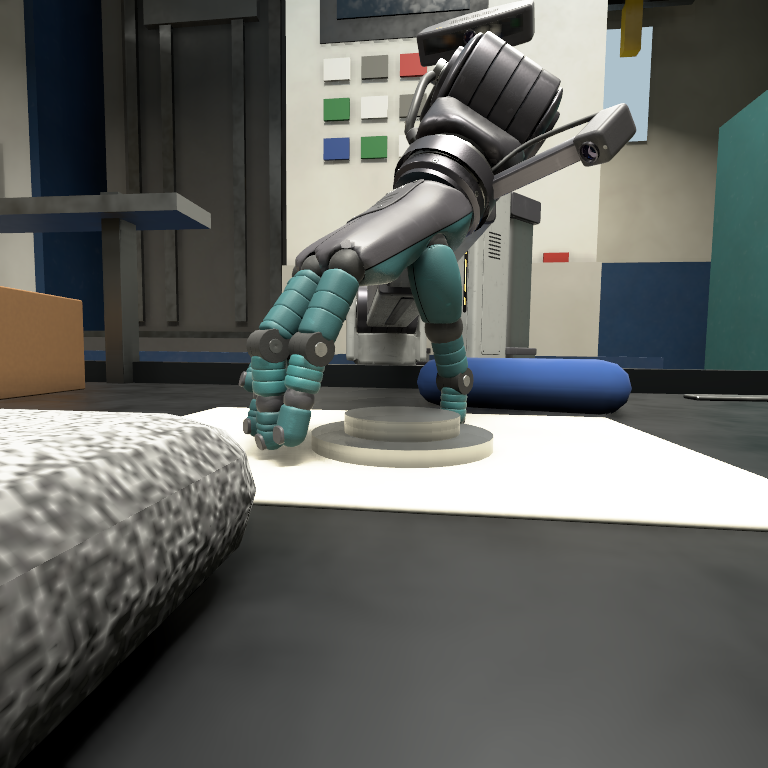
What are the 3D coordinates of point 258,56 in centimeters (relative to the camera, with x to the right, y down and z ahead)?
(-59.3, -154.8, 210.0)

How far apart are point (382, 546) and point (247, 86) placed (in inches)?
100.55

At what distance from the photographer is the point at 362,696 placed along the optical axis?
7.1 centimetres

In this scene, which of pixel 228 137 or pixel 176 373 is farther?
pixel 228 137

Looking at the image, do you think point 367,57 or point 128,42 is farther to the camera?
point 128,42

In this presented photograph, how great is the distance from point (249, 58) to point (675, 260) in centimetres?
356.4

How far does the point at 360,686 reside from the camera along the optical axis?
7.3cm

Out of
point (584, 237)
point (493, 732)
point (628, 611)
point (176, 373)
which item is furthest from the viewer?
point (584, 237)

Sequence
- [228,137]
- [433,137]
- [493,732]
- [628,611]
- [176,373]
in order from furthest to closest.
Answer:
[228,137], [176,373], [433,137], [628,611], [493,732]

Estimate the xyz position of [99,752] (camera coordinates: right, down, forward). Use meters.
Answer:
(-0.039, 0.050, 0.060)

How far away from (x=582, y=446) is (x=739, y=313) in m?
3.21

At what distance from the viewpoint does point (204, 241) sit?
2193 millimetres

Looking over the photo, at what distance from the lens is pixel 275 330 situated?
204 mm

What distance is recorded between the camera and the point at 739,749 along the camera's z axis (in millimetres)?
62

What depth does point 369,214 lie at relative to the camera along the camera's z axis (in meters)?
0.23

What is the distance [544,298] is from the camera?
143.9 centimetres

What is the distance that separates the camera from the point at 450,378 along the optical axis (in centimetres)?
26.9

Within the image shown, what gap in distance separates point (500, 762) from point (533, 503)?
0.10 m

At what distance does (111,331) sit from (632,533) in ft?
2.56

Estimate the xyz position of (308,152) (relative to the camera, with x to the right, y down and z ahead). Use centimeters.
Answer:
(-26.2, -80.4, 154.3)

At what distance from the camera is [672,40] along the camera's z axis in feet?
12.01

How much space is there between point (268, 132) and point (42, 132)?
114.1 cm

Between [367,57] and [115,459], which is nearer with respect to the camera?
[115,459]
